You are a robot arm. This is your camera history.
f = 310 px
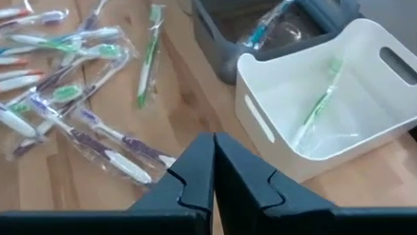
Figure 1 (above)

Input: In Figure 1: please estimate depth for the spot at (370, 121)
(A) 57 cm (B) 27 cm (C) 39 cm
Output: C
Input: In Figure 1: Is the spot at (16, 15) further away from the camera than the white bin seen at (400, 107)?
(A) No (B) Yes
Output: B
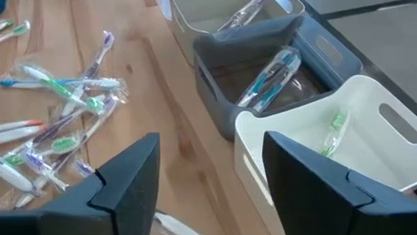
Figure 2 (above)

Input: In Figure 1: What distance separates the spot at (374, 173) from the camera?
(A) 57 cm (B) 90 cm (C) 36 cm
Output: C
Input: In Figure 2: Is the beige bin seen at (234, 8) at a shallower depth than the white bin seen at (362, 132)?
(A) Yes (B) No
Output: B
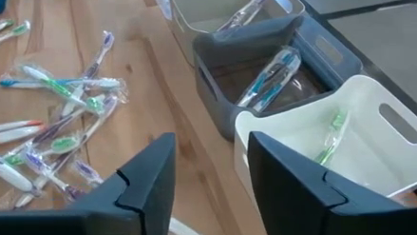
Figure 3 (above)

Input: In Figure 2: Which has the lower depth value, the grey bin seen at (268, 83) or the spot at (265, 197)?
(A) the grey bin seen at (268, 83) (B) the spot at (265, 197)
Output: B
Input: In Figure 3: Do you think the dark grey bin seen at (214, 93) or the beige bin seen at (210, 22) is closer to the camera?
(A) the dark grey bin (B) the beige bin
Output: A
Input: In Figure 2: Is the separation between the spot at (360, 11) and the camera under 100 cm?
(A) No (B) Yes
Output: A
